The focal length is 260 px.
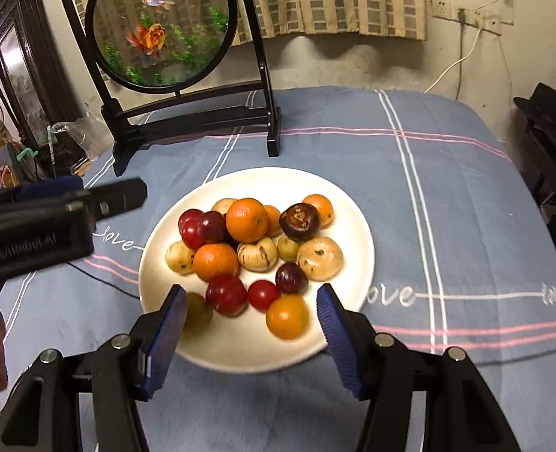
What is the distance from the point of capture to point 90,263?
1.050 feet

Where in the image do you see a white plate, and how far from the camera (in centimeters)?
(252,356), 21.3 centimeters

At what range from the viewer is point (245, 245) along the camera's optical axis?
0.875 ft

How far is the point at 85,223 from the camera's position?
0.079 metres

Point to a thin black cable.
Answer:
(110, 284)

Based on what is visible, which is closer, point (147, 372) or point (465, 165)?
point (147, 372)

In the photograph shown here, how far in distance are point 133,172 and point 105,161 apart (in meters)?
0.131

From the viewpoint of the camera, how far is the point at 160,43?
344mm

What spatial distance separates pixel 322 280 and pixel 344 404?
0.405 ft

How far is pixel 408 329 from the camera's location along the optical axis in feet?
0.702

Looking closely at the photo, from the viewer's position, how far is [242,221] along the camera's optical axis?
0.249 metres

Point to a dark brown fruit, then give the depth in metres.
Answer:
(299, 221), 0.258 metres

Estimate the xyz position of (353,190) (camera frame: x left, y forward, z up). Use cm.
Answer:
(-10.1, 33.8, 4.6)

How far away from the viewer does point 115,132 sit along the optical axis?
0.461 metres

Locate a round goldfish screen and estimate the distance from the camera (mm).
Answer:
(164,15), 302 mm

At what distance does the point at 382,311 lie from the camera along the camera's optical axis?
233 mm

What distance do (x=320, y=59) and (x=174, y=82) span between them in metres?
0.723

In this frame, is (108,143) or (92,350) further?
(108,143)

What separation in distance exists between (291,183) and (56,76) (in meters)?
1.576

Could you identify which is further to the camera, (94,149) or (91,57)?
(94,149)

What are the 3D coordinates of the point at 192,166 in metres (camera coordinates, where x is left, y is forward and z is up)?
(0.150, 0.437, 0.105)
